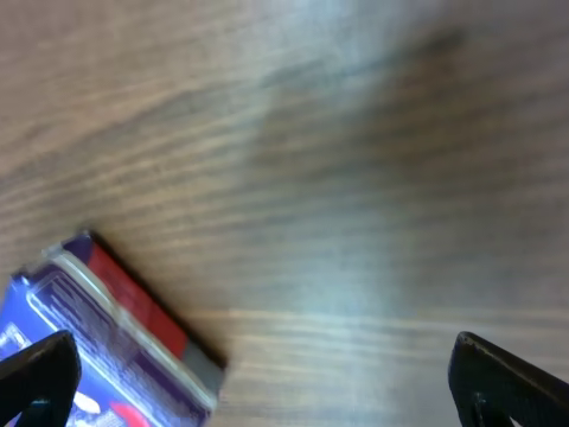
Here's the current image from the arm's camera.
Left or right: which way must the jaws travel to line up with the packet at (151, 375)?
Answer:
left
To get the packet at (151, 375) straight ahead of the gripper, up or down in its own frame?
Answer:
down
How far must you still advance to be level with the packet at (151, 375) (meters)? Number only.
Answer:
0.068
